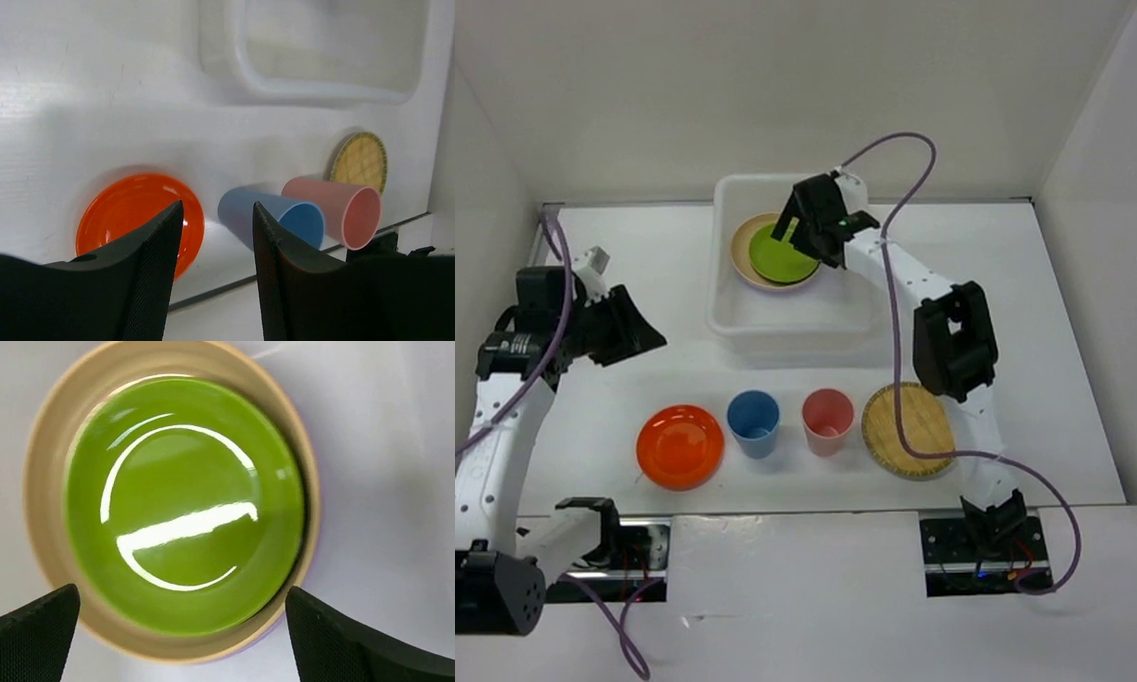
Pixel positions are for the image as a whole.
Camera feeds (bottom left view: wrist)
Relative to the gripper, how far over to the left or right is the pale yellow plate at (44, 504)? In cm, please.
Best guess: 10.0 cm to the left.

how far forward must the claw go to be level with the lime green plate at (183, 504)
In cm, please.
Approximately 8.0 cm.

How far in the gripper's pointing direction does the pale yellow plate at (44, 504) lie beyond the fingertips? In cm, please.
10.4 cm from the fingertips.

